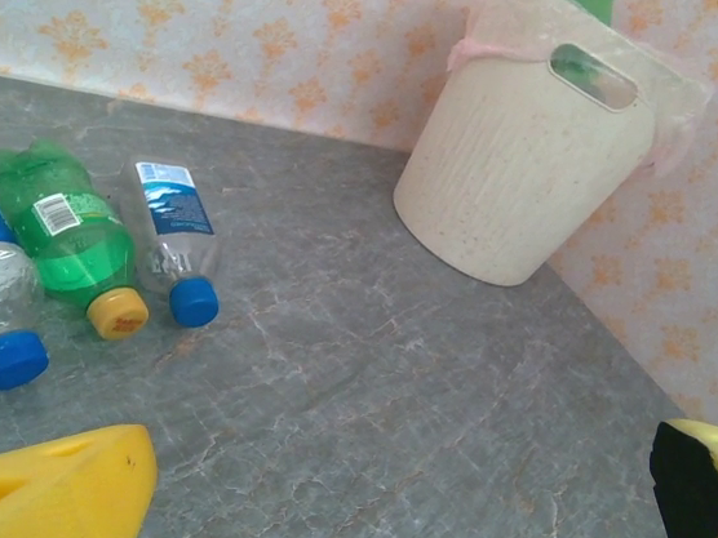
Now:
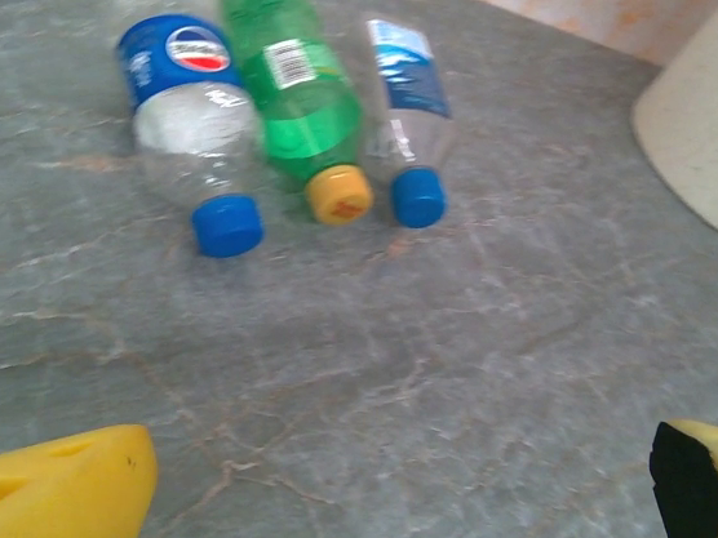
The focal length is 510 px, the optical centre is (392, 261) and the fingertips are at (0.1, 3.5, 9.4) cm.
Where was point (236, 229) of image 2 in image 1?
[18, 360]
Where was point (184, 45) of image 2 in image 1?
out of view
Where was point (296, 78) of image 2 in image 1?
[64, 225]
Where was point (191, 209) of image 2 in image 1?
out of view
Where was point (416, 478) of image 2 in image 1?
[216, 532]
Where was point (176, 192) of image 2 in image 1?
out of view
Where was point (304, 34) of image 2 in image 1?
[69, 187]
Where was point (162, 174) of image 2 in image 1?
out of view
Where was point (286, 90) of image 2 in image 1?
[56, 236]
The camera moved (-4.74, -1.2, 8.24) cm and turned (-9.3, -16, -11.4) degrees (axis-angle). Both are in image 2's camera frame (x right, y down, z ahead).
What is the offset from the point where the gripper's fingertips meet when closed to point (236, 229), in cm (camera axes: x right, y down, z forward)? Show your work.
In image 1: (18, 360)
Lens distortion: small, but the parallax is too slight for a reliable depth
Depth ~ 22.5 cm
Right of the camera = (x - centre x) * depth / focal length = (236 - 392) * 22.5 / 510 = -6.9 cm
Down from the camera = (y - centre y) * depth / focal length = (229 - 261) * 22.5 / 510 = -1.4 cm
Offset = (right, down, depth) - fingertips = (-6.9, -1.4, 22.5) - (0.1, 3.5, 9.4) = (-7.0, -4.9, 13.1) cm
Between the fingers? no
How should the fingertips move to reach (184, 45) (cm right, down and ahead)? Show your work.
In image 1: out of view, so can't triangulate
Depth ~ 23.5 cm
Right of the camera ~ -9.7 cm
Down from the camera ~ -10.1 cm
Offset = (right, down, depth) - fingertips = (-9.7, -10.1, 23.5) - (0.1, 3.5, 9.4) = (-9.8, -13.6, 14.1) cm
Between the fingers? no
